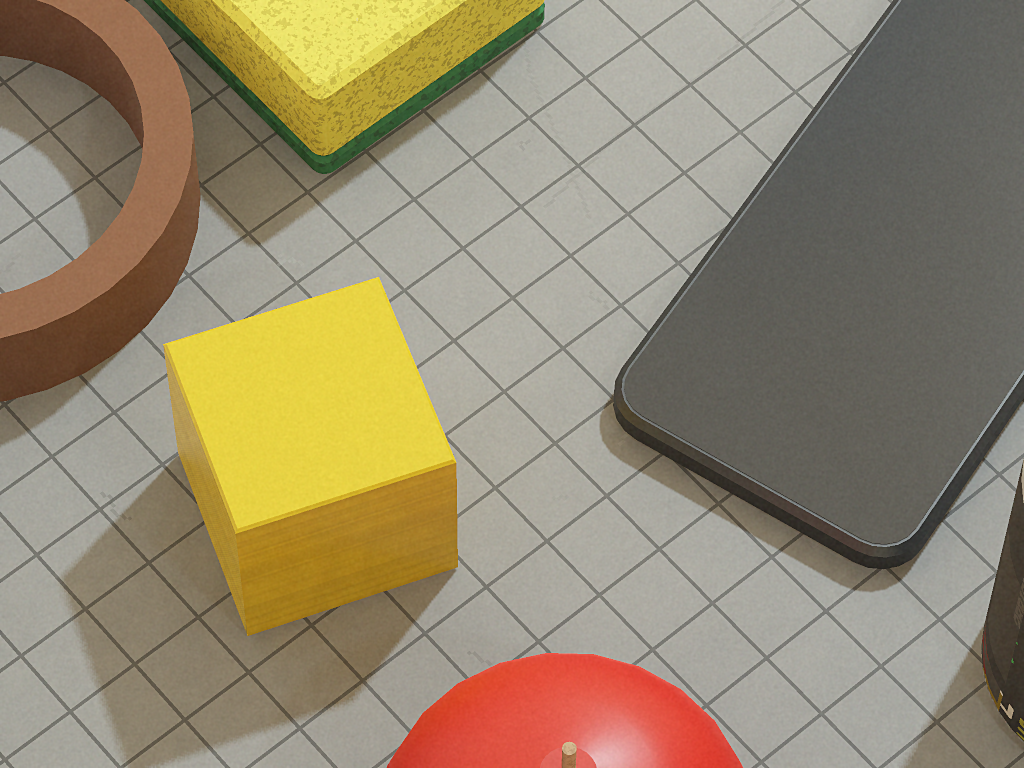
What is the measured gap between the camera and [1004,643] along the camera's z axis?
0.753 metres

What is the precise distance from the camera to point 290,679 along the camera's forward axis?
77.9cm

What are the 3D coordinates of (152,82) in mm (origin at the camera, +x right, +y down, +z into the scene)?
(-73, -62, 820)

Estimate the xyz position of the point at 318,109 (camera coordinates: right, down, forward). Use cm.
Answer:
(-3.9, -5.6, 81.6)

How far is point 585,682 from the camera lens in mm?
712

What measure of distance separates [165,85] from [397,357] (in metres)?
0.092

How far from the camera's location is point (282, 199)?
2.738ft

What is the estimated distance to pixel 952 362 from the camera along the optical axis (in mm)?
806

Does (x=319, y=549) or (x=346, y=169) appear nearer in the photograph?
(x=319, y=549)

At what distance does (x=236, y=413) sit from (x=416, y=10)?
10.8 centimetres

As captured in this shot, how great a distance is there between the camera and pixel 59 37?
2.752 feet

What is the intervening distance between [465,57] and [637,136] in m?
0.040

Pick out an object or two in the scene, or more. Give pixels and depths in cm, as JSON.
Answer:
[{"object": "cube", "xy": [314, 455], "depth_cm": 75.4}]

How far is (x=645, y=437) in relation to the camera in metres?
0.801

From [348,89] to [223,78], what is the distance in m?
0.042

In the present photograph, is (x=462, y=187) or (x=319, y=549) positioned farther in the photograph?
(x=462, y=187)

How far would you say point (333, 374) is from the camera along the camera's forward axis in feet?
2.503
